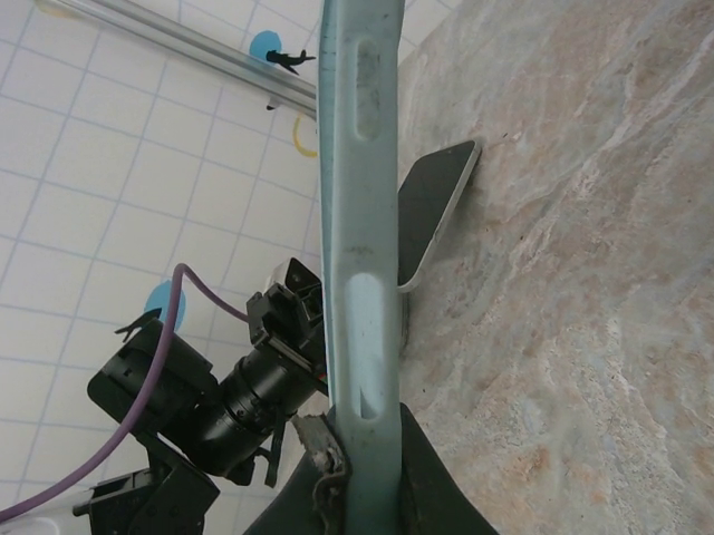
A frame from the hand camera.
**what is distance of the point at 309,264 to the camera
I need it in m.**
roughly 0.680 m

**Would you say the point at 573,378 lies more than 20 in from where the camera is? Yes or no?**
no

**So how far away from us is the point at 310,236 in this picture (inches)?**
roughly 27.0 in

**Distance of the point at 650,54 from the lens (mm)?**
roughly 233 mm

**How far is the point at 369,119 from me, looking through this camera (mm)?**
roughly 69 mm

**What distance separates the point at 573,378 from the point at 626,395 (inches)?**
roughly 1.1 in

